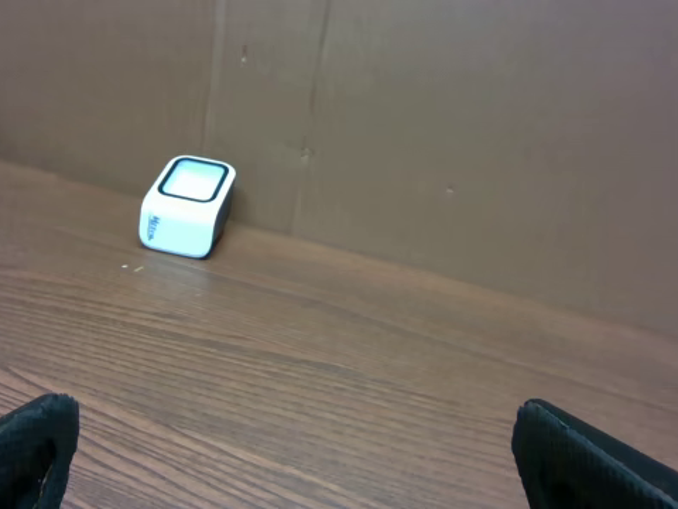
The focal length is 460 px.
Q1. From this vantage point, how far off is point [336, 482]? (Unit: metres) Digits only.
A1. 0.303

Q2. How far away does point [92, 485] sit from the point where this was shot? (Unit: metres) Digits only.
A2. 0.258

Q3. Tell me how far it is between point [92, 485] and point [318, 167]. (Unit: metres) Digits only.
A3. 0.458

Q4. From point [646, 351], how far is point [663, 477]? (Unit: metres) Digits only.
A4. 0.593

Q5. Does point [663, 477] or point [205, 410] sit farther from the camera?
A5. point [205, 410]

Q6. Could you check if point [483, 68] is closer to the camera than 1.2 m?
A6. yep

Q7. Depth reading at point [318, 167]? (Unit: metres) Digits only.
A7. 0.621

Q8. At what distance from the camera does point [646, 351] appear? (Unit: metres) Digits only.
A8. 0.564

